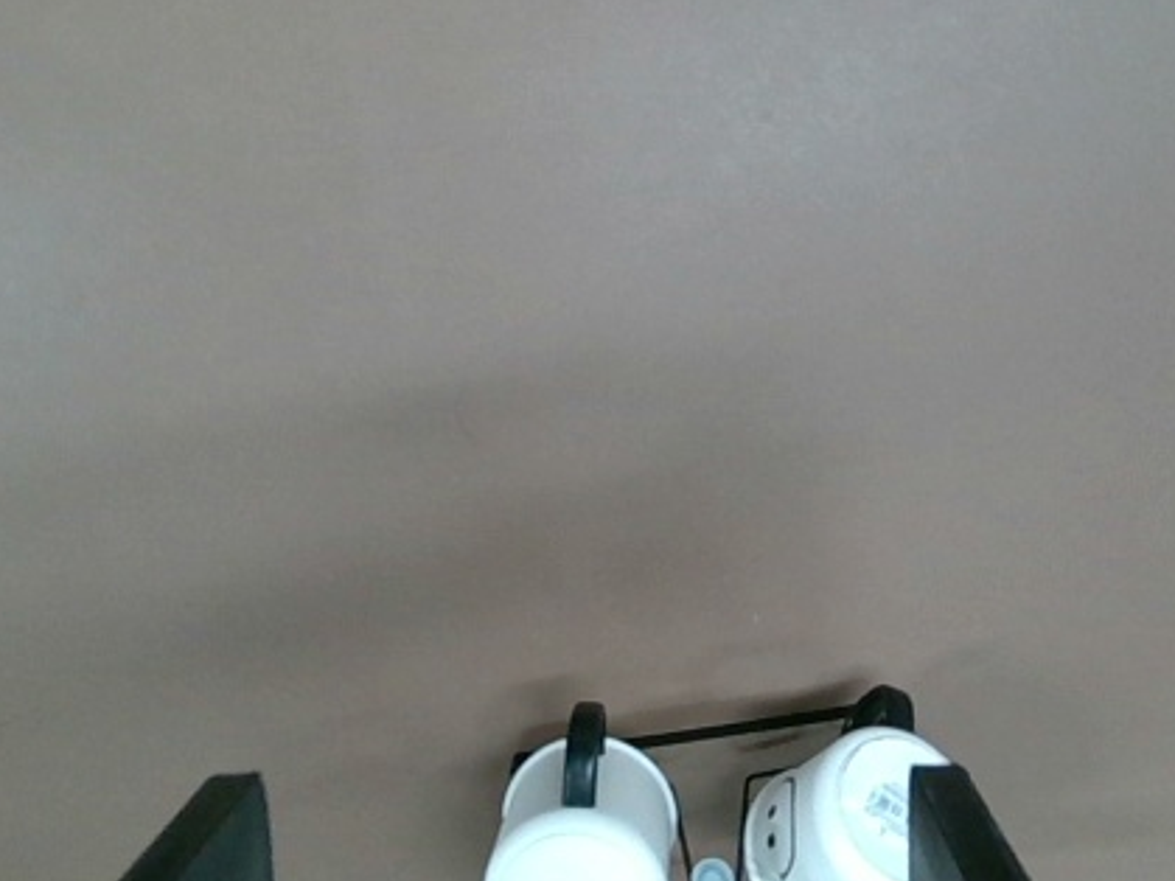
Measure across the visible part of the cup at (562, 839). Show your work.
Actual span: about 8.0 cm
Endpoints: (503, 825), (669, 865)
Apparent span = sqrt((669 - 503)^2 + (865 - 825)^2) = 171 px
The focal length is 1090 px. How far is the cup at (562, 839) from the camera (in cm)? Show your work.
Depth = focal length * actual span / apparent span = 1090 * 8.0 / 171 = 51.0 cm
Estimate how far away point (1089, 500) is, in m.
0.624
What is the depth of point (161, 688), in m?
0.643
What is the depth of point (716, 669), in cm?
64.1
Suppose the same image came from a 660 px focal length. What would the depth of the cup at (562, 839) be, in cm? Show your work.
Depth = focal length * actual span / apparent span = 660 * 8.0 / 171 = 30.9 cm
